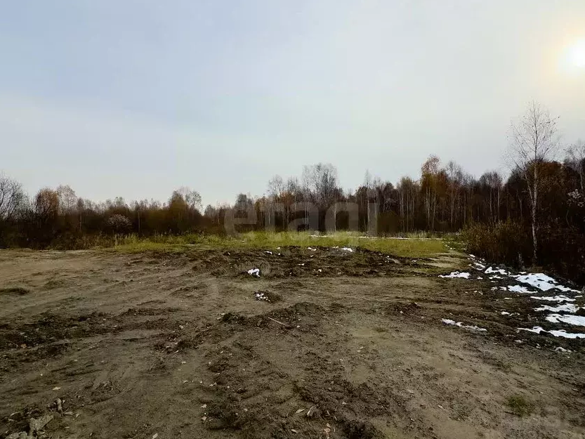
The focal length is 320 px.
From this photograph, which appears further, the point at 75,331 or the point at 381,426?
the point at 75,331

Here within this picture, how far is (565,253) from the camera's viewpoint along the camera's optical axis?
9500mm

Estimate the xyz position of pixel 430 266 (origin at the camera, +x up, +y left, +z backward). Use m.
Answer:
(-1.87, -5.45, -12.65)

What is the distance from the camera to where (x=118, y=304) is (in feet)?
23.7

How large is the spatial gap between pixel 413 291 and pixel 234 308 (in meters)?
4.78

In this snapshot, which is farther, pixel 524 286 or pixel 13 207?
pixel 13 207

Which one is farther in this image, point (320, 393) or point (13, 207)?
point (13, 207)

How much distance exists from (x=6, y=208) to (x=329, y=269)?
2773cm

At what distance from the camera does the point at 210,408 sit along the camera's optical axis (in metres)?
3.29

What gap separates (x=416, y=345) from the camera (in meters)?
4.93

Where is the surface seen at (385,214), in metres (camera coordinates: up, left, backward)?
(0.53, -10.92, -37.47)

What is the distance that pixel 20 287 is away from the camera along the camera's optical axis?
814 centimetres

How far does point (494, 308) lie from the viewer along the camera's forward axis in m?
7.05

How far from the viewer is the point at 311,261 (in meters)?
13.4

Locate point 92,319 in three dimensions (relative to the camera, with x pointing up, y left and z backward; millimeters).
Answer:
(-1863, 3685, -6101)

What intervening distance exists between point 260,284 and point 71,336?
16.4 ft

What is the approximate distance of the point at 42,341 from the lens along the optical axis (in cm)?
506

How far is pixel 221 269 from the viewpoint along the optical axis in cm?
1139

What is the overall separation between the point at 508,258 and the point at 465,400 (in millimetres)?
11035

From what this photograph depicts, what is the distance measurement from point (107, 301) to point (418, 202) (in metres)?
43.8

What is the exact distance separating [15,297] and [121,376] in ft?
17.4

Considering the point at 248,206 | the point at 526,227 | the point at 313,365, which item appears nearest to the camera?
the point at 313,365

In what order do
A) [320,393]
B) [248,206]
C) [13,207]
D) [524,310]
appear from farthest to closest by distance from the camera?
[248,206]
[13,207]
[524,310]
[320,393]
